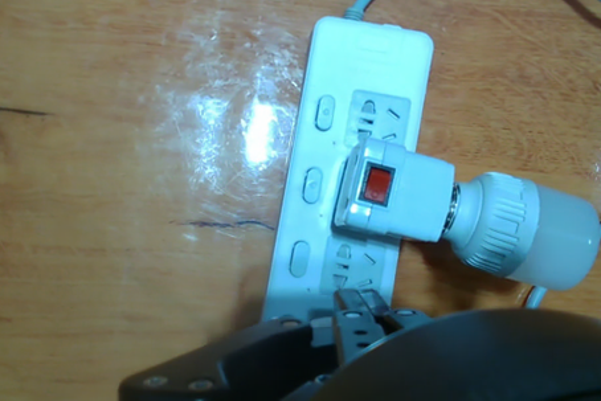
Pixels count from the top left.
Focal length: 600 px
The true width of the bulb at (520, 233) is 4.6 centimetres.
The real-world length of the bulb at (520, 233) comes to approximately 6.8 centimetres.
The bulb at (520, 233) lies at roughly 27.5 centimetres from the camera.
